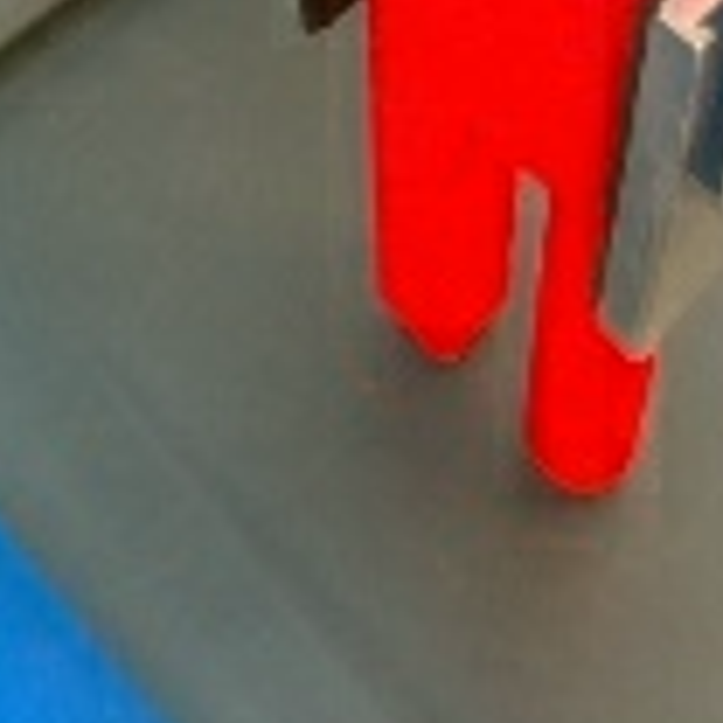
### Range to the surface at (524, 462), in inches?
7.6 in

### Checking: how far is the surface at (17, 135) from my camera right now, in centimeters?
23.3 cm

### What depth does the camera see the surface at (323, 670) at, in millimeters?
177 mm

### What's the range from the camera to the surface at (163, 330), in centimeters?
20.9 cm

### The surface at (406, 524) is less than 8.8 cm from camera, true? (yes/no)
no

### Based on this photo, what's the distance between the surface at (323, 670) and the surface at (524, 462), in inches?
1.8 in

